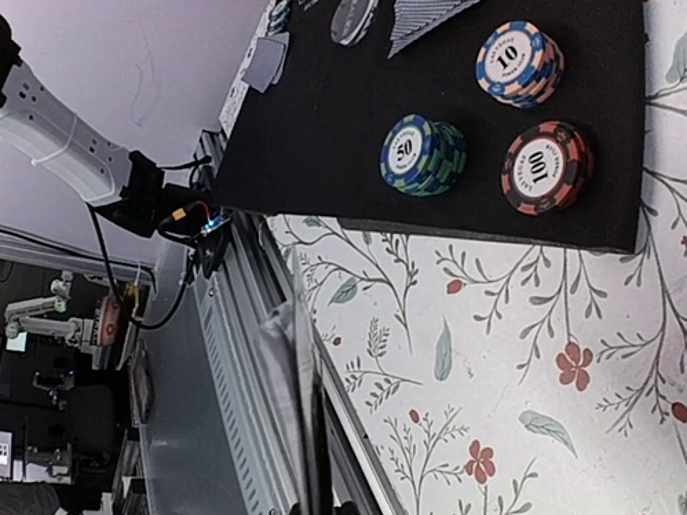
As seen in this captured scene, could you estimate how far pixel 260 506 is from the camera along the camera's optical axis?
341 mm

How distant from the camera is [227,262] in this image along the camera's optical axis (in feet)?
1.67

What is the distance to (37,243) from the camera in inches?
28.50

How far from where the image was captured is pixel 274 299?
15.63 inches

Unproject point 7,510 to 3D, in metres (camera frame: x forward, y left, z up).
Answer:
(2.051, 2.043, -1.528)

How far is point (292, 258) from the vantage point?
380 millimetres

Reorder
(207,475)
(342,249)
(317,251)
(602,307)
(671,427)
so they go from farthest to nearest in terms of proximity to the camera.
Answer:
(207,475), (317,251), (342,249), (602,307), (671,427)

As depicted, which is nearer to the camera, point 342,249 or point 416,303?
point 416,303

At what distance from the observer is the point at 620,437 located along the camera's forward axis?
5.61 inches

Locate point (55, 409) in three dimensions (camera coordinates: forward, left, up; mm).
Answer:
(3189, 2343, -1226)

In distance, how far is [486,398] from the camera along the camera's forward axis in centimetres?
19.9

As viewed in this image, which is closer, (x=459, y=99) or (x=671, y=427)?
(x=671, y=427)

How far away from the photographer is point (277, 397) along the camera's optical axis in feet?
1.16

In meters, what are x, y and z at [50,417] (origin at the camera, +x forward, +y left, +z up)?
(3.090, 2.340, -1.267)

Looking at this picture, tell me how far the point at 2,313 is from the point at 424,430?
1351 millimetres

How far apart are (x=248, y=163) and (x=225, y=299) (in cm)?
15.0

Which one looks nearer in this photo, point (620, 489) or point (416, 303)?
point (620, 489)

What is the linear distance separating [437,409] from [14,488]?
3202mm

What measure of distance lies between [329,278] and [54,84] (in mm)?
593

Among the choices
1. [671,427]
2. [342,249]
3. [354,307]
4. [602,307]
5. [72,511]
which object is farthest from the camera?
[72,511]

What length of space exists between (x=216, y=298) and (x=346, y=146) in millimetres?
258

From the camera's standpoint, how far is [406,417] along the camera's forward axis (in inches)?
9.33

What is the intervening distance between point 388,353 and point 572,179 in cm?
14.1
